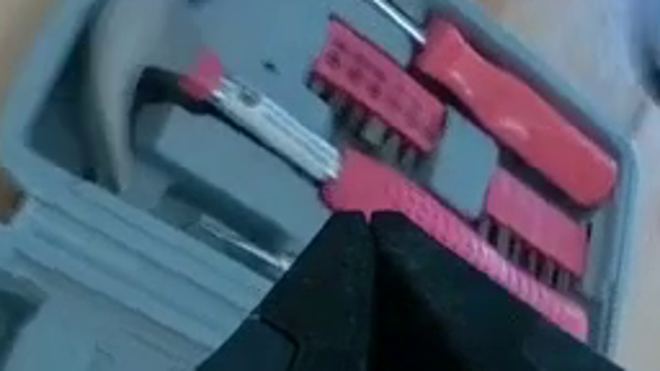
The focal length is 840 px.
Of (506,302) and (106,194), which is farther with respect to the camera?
(106,194)

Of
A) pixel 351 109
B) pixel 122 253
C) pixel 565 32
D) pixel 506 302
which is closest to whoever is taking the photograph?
pixel 506 302

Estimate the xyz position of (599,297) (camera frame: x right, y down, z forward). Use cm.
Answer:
(8.7, 3.6, 28.4)

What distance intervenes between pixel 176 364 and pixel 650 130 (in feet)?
0.824

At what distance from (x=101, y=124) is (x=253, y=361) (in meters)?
0.128

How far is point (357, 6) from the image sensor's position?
0.243 meters

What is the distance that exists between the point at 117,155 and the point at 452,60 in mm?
117

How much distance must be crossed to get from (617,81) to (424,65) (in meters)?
0.135

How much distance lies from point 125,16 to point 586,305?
0.182 m

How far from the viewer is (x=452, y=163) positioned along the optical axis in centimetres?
25.6

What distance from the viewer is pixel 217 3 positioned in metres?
0.212

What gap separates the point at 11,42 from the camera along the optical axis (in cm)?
19.9

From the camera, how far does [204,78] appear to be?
0.200 meters

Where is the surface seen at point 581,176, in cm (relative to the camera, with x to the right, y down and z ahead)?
(8.4, -0.4, 28.9)

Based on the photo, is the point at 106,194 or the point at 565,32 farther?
the point at 565,32

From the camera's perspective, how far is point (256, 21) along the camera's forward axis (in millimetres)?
220

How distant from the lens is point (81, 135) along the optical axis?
0.614ft

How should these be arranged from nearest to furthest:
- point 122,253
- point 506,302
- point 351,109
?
point 506,302
point 122,253
point 351,109

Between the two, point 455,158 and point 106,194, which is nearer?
point 106,194

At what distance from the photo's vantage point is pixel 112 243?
0.181m

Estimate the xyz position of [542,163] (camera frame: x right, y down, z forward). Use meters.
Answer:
(0.069, -0.008, 0.280)

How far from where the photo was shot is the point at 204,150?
203 millimetres

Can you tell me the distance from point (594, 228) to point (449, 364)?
9.38 inches
